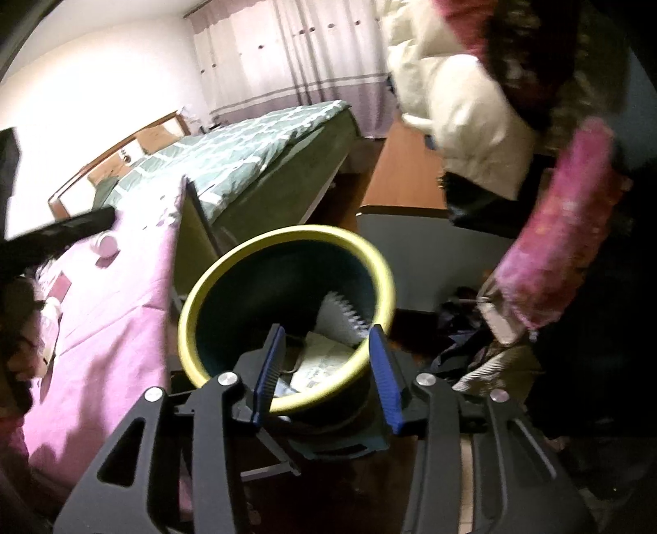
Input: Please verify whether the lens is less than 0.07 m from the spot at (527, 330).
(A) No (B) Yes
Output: A
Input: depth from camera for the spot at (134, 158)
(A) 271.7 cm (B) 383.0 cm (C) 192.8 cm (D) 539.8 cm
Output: C
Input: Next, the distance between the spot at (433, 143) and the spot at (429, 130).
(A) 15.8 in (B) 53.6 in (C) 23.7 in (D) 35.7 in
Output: C
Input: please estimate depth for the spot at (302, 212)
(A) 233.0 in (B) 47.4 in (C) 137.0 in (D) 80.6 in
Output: B
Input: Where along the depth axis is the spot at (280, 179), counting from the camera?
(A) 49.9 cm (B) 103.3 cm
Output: B
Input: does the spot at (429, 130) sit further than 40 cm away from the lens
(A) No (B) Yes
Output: A
